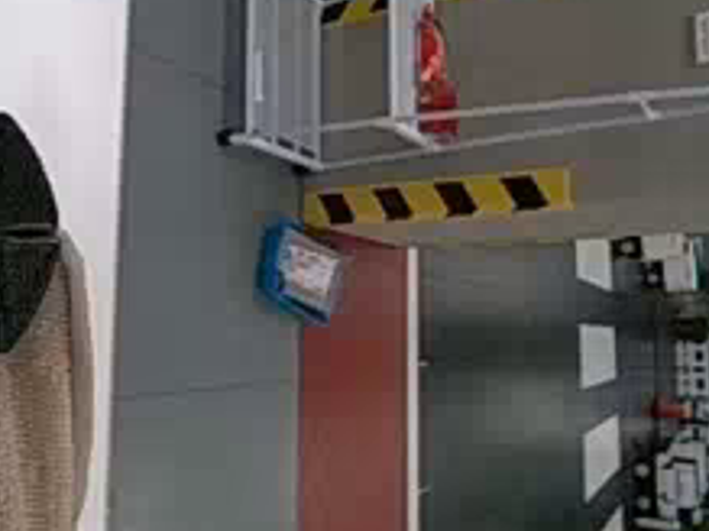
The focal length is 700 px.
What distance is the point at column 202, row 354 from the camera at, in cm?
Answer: 174.8 cm
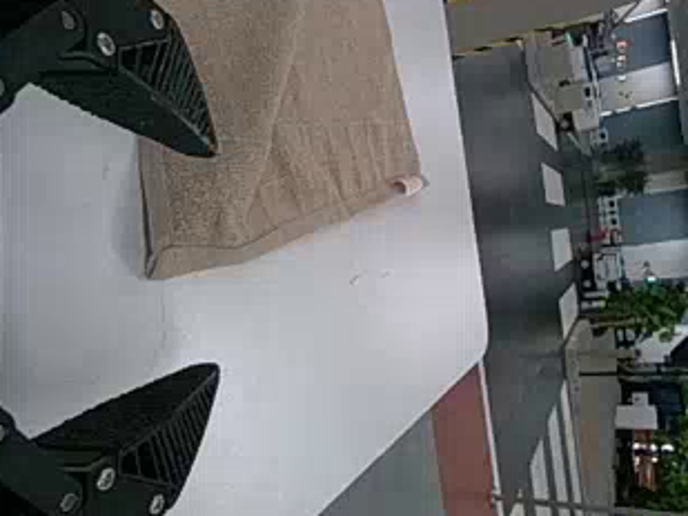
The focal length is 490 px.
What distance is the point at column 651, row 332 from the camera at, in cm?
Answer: 757.6 cm
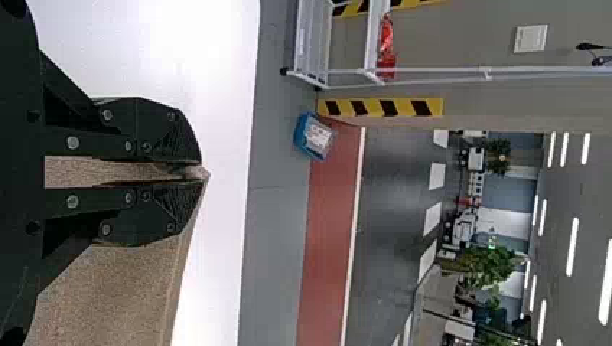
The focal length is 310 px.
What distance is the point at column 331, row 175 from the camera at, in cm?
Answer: 244.8 cm
